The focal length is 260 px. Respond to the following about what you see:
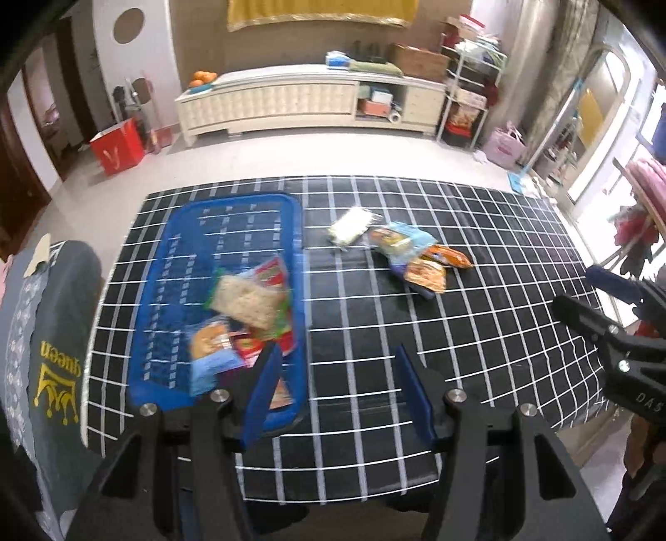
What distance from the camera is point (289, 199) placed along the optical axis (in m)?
0.293

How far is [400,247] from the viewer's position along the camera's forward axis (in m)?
0.367

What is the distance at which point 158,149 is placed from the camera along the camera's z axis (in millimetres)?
1346

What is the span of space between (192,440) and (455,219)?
1.786ft

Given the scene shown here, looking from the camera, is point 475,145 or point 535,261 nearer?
point 535,261

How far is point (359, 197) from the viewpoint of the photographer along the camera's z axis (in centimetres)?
48.9

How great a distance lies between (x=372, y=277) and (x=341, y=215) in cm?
13.9

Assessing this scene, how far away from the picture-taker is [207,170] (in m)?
1.213

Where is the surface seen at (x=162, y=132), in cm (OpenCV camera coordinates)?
(-136.3, -114.2, 138.9)

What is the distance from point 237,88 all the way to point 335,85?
1.900ft

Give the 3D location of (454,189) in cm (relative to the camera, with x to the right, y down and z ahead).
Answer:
(27.9, -21.4, 53.5)

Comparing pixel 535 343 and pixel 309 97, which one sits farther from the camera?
pixel 309 97

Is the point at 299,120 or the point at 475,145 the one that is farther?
the point at 475,145

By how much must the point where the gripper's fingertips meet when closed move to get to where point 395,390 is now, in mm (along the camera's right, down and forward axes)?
(76, 109, 174)

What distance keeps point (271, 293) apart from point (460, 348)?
11.19 inches

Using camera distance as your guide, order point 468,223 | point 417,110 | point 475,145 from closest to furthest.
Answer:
1. point 468,223
2. point 417,110
3. point 475,145

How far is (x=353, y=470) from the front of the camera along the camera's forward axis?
246 millimetres

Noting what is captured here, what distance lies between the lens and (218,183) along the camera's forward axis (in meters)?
0.496

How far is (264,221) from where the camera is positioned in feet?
1.432

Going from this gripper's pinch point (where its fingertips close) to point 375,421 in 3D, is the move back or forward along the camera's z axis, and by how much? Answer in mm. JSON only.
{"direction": "forward", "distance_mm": 151}

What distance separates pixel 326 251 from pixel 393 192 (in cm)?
21.6

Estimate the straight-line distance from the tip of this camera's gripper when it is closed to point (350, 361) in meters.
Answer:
0.207

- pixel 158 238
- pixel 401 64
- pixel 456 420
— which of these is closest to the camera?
pixel 456 420

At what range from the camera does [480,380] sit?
31.2 centimetres

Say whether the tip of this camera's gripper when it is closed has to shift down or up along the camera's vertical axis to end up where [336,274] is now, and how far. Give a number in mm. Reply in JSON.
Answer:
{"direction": "up", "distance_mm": 43}

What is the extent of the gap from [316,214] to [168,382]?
363mm

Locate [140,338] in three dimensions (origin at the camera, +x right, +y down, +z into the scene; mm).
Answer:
(-195, 59, 193)
